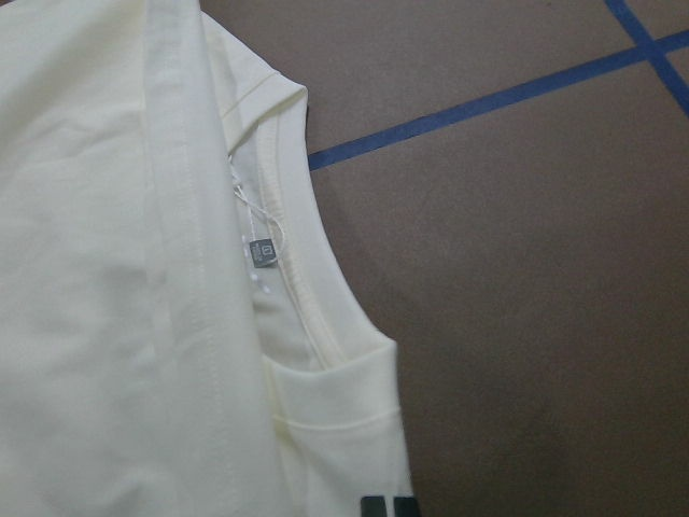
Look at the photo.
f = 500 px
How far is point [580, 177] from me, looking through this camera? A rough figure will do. 25cm.
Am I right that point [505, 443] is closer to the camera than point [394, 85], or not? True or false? True.
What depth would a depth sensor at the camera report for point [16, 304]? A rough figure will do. 25cm.
